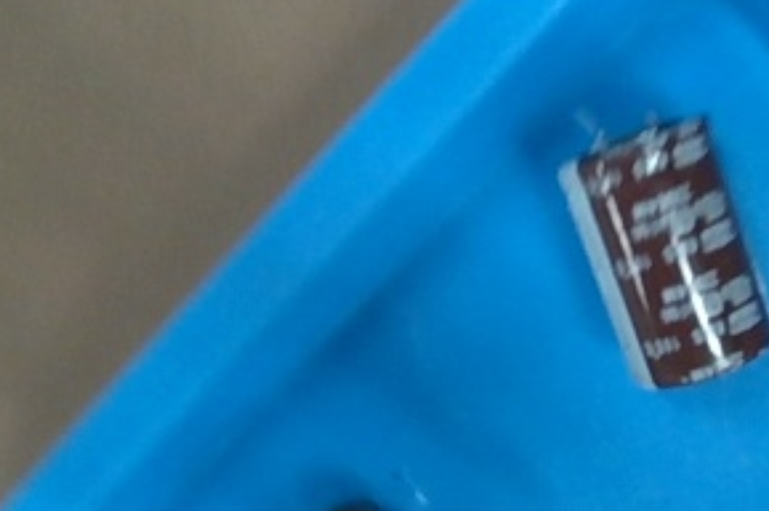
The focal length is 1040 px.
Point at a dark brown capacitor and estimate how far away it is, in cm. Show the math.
Location: (653, 206)
Endpoints: (629, 139), (714, 377)
Size in the image = √((714 − 629)² + (377 − 139)²) = 253 px
Actual size ≈ 4.6 cm
Distance from the camera = focal length × actual size / size in the image = 1040 × 4.6 / 253 = 18.9 cm
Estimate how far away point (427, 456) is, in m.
0.24
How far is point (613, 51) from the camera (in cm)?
20.3
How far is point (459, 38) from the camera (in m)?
0.18
